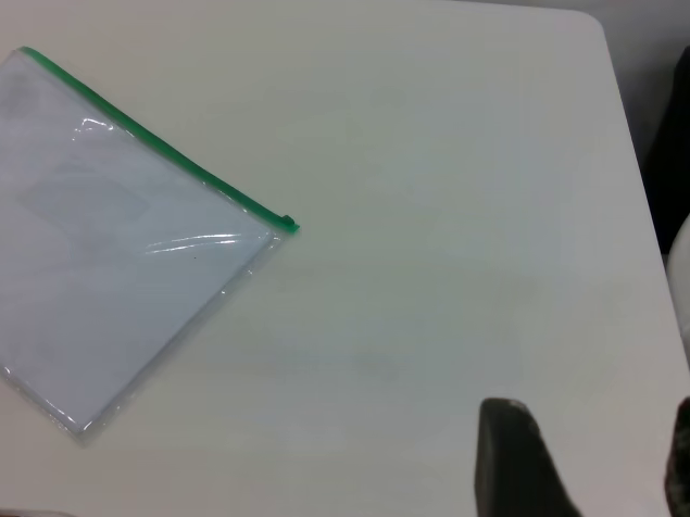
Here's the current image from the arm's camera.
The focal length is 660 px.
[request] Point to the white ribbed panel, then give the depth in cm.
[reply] White ribbed panel not found
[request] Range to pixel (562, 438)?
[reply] 44.0 cm
